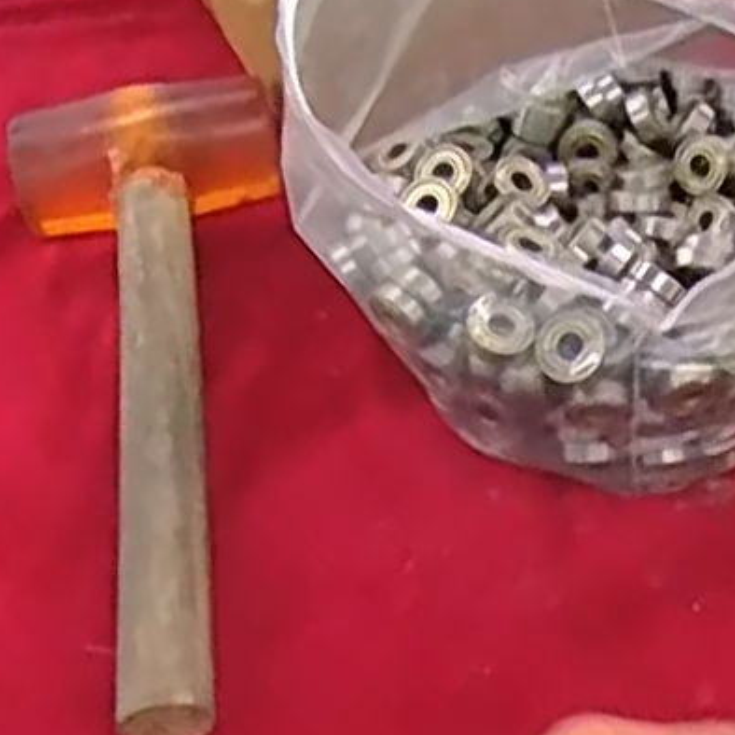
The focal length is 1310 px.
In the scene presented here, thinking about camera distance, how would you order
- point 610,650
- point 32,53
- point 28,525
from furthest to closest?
point 32,53
point 28,525
point 610,650

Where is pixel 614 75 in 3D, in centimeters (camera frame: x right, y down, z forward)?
(9.0, -10.7, 46.9)

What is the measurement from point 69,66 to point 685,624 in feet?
1.39

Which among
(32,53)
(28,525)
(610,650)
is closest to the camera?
(610,650)

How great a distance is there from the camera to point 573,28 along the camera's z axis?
1.513 feet

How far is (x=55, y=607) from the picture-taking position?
441 mm

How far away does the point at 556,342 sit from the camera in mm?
389

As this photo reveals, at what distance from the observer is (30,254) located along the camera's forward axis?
55.8 centimetres

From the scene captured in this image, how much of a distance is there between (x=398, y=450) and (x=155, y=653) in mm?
118

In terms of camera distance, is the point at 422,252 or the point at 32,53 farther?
the point at 32,53

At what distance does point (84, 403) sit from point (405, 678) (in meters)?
0.17

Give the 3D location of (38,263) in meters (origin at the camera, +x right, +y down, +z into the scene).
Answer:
(-0.137, -0.044, 0.556)

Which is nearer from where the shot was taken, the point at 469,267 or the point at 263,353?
the point at 469,267

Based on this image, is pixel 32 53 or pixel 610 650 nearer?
pixel 610 650

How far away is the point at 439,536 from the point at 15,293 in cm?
21.7

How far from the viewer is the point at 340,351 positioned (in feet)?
1.65

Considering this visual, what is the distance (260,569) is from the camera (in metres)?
0.44

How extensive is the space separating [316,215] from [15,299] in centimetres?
16.8

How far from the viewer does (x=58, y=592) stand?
1.457 ft

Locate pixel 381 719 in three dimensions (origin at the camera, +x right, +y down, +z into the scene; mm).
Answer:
(5, 105, 402)

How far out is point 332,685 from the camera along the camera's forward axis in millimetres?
409

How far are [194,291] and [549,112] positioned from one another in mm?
149

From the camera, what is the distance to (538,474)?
45.1cm
